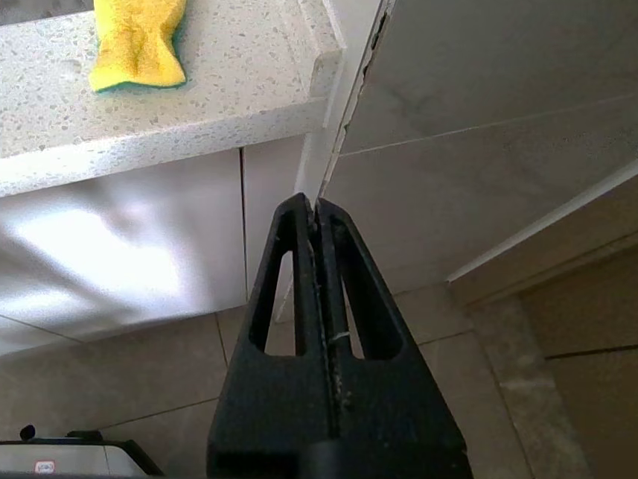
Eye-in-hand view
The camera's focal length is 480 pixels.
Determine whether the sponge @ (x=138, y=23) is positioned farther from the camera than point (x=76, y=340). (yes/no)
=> No
